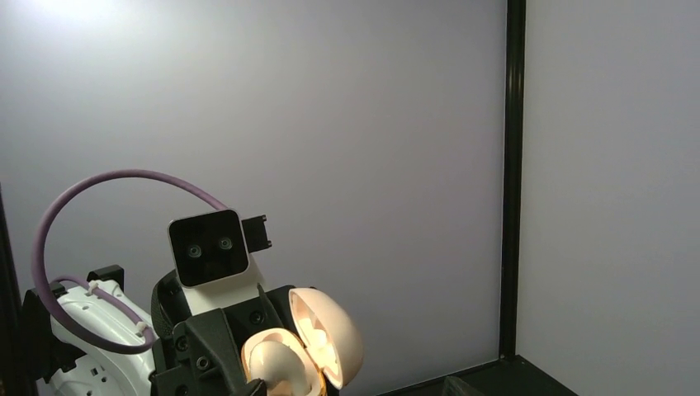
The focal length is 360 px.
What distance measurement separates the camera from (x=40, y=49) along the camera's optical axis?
0.545 meters

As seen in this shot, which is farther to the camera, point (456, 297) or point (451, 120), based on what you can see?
point (456, 297)

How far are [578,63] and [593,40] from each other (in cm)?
4.7

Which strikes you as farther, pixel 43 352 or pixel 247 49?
pixel 247 49

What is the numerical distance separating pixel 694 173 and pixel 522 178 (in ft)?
1.115

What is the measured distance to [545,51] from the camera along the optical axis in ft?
2.540

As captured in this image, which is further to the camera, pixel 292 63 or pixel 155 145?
pixel 292 63

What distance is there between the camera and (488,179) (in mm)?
867

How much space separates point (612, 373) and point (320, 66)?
2.680 feet

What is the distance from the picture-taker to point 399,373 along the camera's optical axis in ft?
2.772

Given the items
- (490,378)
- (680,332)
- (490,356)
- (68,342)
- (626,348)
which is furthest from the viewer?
(490,356)

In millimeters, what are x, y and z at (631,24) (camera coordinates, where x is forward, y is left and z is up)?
(607, -491, 301)

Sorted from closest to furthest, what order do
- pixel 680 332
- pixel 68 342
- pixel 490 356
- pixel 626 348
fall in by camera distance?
pixel 68 342
pixel 680 332
pixel 626 348
pixel 490 356

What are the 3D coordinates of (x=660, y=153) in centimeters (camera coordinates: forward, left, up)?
(57.9, -51.6, 7.6)

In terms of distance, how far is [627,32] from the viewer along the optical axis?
0.613 metres

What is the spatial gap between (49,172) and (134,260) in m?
0.192

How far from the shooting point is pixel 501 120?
85.9 cm

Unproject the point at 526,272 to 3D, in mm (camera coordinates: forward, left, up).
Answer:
(865, -439, -179)

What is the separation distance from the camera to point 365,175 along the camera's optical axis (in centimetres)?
75.6

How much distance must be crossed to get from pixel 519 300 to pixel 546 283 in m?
0.107

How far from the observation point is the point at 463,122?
824 millimetres

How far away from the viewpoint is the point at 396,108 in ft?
2.498

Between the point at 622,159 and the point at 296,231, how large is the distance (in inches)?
24.30
